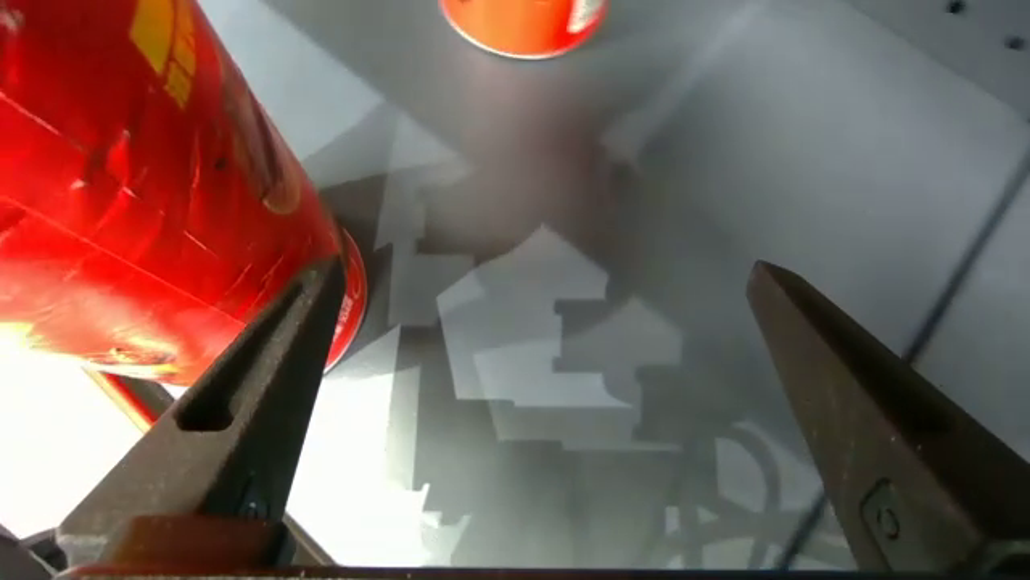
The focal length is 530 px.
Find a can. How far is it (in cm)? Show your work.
Position in the image: (523, 29)
Edges: (456, 29), (594, 29)
Span in pixels = 594 - 456 = 138 px
True span ≈ 5.9 cm
Distance = focal length · true span / span in pixels = 530 · 5.9 / 138 = 22.7 cm
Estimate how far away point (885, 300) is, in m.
0.203
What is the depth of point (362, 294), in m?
0.191
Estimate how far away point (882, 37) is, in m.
0.238
